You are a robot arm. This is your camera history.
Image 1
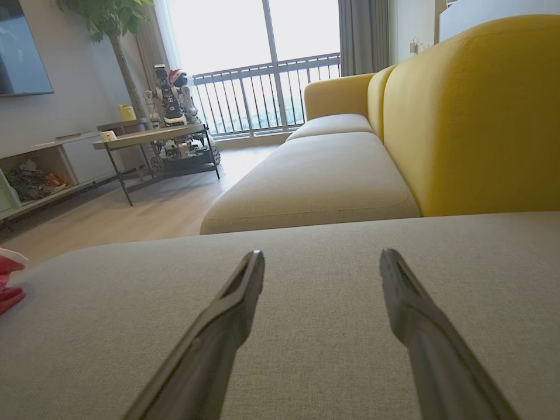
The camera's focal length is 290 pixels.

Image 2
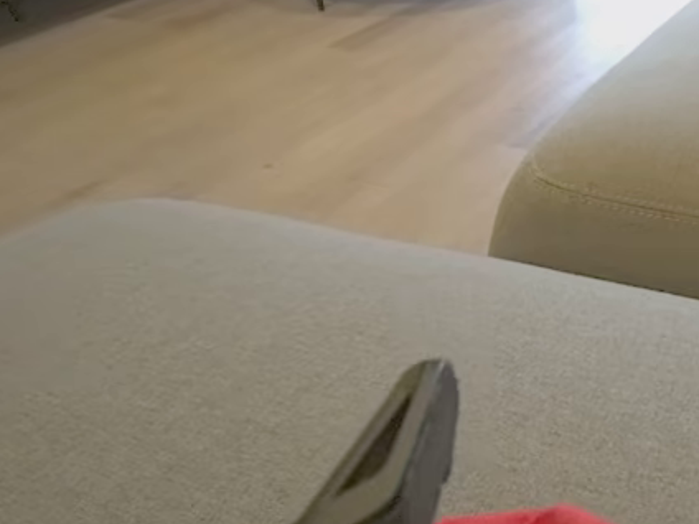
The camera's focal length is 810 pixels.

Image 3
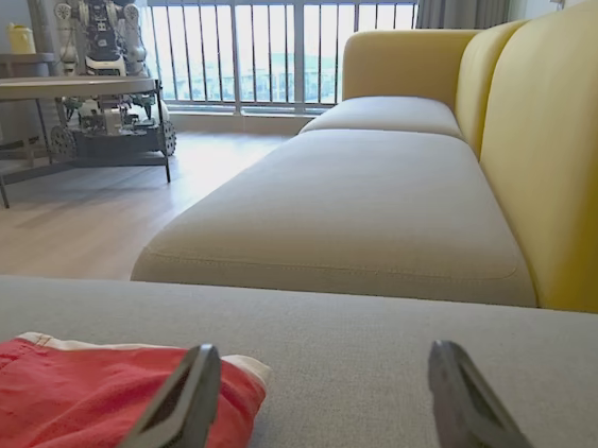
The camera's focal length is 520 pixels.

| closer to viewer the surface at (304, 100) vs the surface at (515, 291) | the surface at (515, 291) |
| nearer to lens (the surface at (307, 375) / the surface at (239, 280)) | the surface at (307, 375) |
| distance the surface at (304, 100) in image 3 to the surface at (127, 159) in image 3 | 169.7 cm |
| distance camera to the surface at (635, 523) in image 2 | 25.2 cm |
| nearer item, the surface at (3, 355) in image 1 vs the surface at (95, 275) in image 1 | the surface at (3, 355) in image 1 |
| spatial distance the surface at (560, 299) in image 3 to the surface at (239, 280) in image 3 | 41.8 cm |
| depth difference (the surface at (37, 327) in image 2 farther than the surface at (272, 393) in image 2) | 9.2 cm |
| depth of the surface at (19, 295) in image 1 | 45.2 cm |
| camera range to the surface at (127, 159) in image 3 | 290.8 cm |
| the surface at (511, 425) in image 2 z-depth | 30.7 cm |
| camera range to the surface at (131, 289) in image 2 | 46.8 cm |
